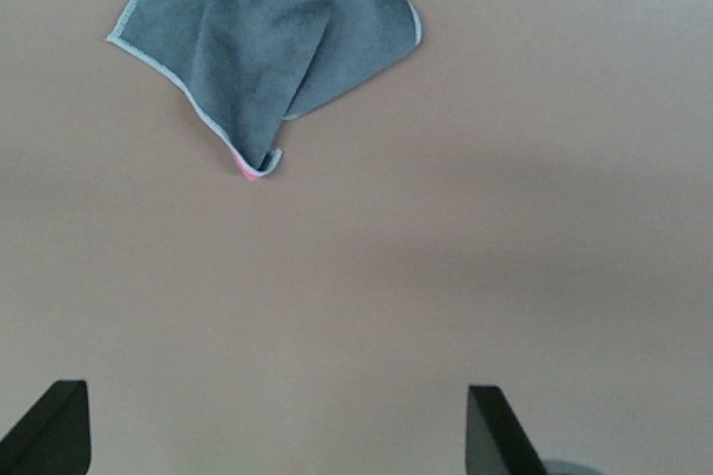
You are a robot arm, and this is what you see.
TCP vertical move in camera frame for the towel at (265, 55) ... Up.
sideways alignment to the towel ... Left: 3.7 cm.
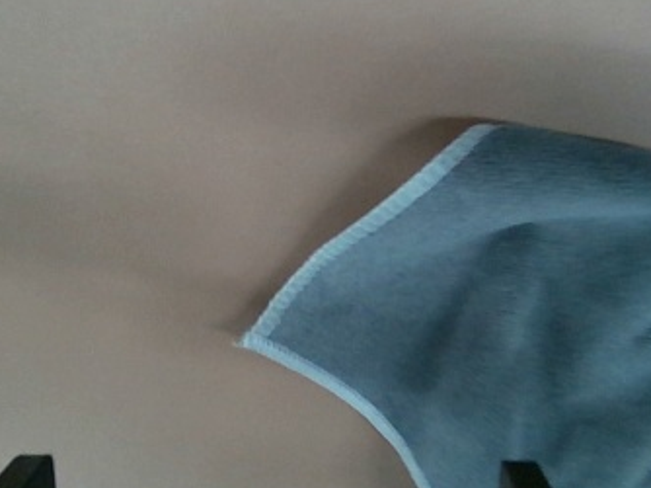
sideways alignment to the towel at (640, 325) ... Right: 12.2 cm.
